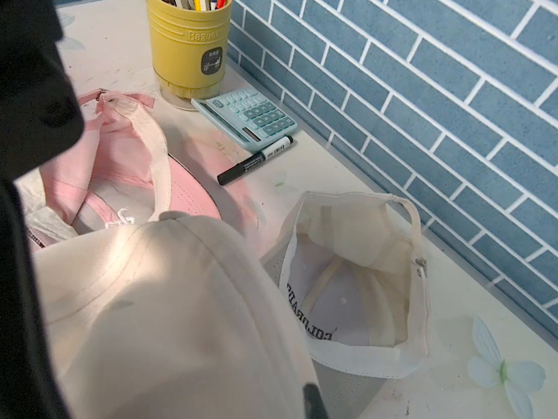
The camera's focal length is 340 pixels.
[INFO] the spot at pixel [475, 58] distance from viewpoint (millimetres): 405
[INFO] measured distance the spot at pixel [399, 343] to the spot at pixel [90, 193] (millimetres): 411
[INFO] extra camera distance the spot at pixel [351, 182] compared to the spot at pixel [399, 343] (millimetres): 142
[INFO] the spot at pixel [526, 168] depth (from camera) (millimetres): 424
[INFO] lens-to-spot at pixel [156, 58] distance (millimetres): 511
